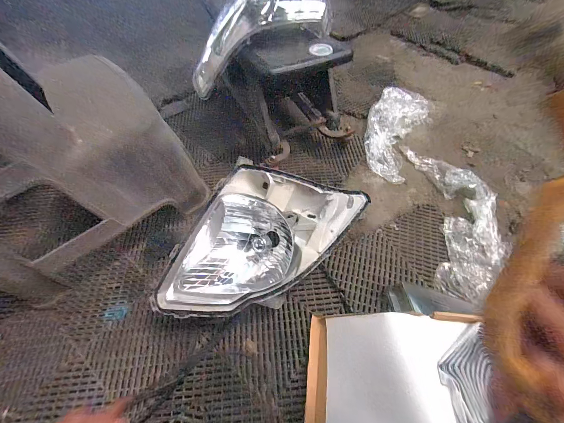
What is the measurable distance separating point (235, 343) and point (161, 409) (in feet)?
0.584

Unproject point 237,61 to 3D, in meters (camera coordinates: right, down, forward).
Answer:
(-0.113, -0.376, 0.641)

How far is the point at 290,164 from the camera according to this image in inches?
32.09

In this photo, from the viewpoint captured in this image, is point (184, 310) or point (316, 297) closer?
point (184, 310)

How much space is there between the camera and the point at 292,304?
62.8cm

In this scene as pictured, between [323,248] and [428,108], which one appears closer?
[323,248]

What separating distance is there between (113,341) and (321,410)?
18.77 inches

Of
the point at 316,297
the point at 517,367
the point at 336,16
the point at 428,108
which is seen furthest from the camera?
the point at 336,16

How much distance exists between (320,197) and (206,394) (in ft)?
1.592

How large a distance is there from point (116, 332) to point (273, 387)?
1.241ft

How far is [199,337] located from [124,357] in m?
0.166

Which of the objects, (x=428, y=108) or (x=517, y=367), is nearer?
(x=517, y=367)

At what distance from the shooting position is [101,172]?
51.4cm

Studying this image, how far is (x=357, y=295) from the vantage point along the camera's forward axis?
623 millimetres

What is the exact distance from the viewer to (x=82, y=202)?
51.1 cm

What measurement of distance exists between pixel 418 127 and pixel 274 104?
0.554 meters

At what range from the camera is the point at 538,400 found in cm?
15.0

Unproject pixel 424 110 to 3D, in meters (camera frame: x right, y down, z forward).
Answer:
(0.521, -0.369, 0.939)

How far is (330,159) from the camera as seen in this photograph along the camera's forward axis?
846 millimetres

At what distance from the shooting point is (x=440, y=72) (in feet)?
3.366

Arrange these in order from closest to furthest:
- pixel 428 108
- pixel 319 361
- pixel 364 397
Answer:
pixel 364 397 < pixel 319 361 < pixel 428 108

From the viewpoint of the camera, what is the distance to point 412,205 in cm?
78.0

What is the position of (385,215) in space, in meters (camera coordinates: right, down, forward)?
(0.306, 0.012, 0.758)
